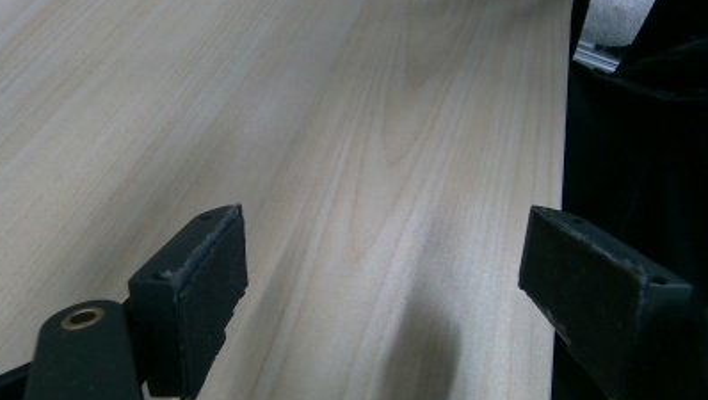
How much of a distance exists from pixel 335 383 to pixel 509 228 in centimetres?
8.4

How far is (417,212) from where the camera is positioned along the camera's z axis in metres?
0.143

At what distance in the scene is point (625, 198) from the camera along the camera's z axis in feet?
0.778

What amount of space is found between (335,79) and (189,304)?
0.401 feet

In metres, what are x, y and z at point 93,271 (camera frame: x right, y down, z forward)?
(-0.080, 0.022, 0.116)

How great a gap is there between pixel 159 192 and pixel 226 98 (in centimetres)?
4.6

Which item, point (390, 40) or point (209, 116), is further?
point (390, 40)

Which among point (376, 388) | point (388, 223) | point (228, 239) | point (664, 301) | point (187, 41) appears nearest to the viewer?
point (664, 301)

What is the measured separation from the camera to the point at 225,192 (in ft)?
0.441

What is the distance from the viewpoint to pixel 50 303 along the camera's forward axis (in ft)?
0.362

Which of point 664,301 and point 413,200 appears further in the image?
point 413,200

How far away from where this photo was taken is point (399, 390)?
0.115 m

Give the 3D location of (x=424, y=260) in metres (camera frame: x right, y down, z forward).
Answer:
(0.024, 0.021, 0.135)

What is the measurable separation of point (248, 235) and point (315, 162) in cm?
3.7

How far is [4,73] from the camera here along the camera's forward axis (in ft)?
0.466

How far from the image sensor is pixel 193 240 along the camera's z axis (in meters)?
0.077

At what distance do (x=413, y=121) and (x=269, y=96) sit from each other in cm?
6.0

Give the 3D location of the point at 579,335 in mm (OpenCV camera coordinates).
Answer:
(45, 27, 76)

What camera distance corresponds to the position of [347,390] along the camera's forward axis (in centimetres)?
11.3

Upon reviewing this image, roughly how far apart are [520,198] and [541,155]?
26 mm

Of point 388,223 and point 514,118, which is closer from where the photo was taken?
point 388,223

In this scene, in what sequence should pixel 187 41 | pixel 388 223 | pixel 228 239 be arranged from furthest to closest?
pixel 187 41 > pixel 388 223 > pixel 228 239

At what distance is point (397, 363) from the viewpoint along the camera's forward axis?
118mm
